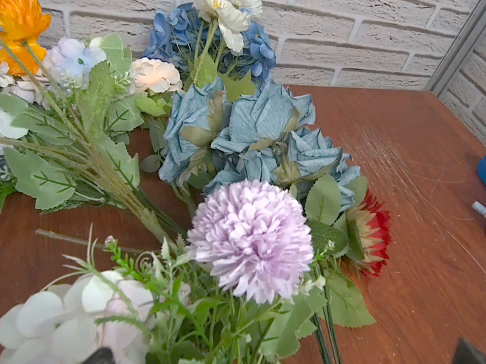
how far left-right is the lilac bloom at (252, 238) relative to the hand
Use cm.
left 1.5 cm
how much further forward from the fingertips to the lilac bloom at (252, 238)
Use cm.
~6.1 cm
